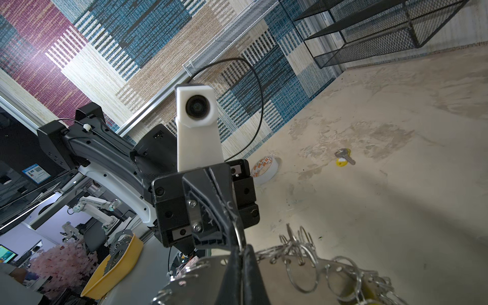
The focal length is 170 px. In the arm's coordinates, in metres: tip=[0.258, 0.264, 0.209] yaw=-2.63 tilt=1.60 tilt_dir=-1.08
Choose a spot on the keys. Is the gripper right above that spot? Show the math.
Keys: pixel (344, 154)
Going straight down, the gripper lands: below the image
Gap right in the image ~ 0.129 m
Gap up in the image ~ 0.262 m
Image right, in the arm's axes = (cos(yaw), sin(yaw)) = (cos(-2.63), sin(-2.63)) = (-0.872, -0.490)
Image up, in the arm's axes = (-sin(yaw), cos(yaw)) = (0.490, -0.872)
Move = gap right * image right + gap up * image up = 0.129 * (-0.872, -0.490) + 0.262 * (0.490, -0.872) = (0.016, -0.292) m
Target = tip + move = (0.258, 0.264) + (0.016, -0.292) = (0.274, -0.028) m
Distance to move = sqrt(0.016**2 + (-0.292)**2) = 0.292 m
Lined up (within 0.02 m)? 0.292 >= 0.02, so no
